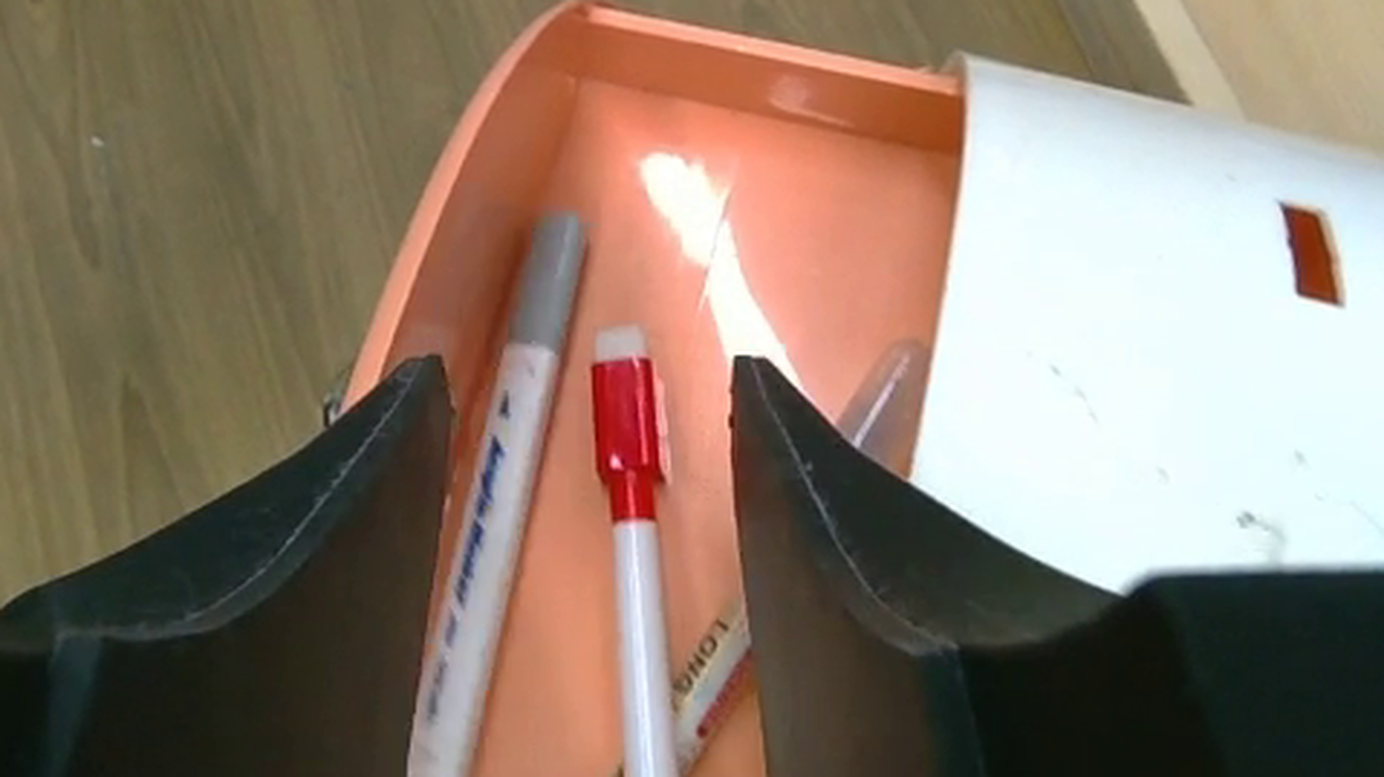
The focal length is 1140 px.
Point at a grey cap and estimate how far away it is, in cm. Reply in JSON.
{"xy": [556, 255], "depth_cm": 24.0}
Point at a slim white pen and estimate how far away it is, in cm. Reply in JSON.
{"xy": [455, 683], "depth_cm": 20.7}
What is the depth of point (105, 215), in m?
0.464
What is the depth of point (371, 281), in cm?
44.5
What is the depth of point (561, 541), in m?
0.225
